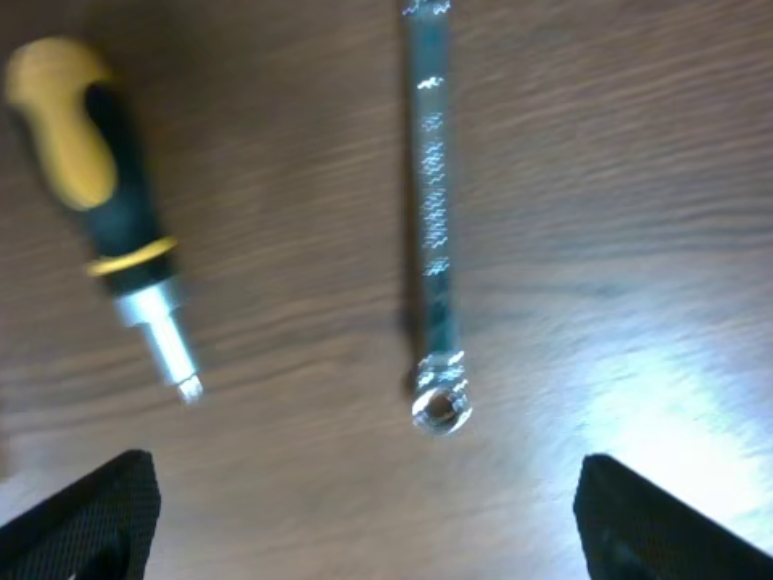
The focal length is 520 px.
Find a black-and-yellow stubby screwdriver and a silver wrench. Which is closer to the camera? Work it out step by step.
Black-and-yellow stubby screwdriver: pixel (65, 102), depth ≈ 14.6 cm
Silver wrench: pixel (440, 389), depth ≈ 19.3 cm
Comparison: 14.6 < 19.3
Closer to the camera: black-and-yellow stubby screwdriver
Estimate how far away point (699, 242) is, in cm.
17.8
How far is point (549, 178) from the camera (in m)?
0.17
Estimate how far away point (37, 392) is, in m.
0.20
